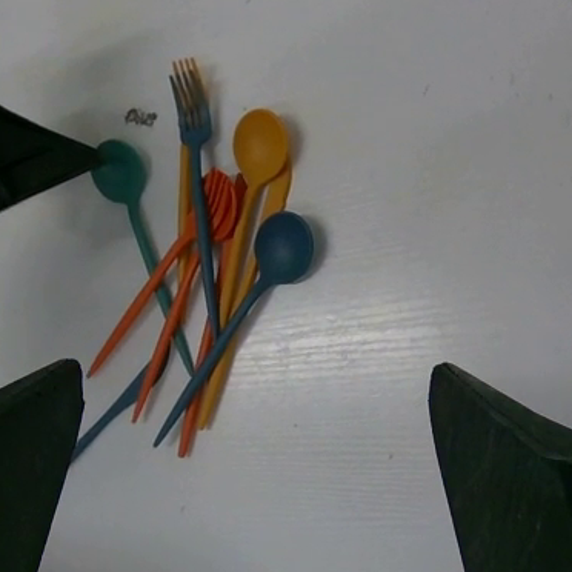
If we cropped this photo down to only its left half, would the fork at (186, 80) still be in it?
Yes.
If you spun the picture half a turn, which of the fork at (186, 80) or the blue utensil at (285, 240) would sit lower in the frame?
The fork.
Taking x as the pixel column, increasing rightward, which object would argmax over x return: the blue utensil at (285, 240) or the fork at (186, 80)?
The blue utensil.
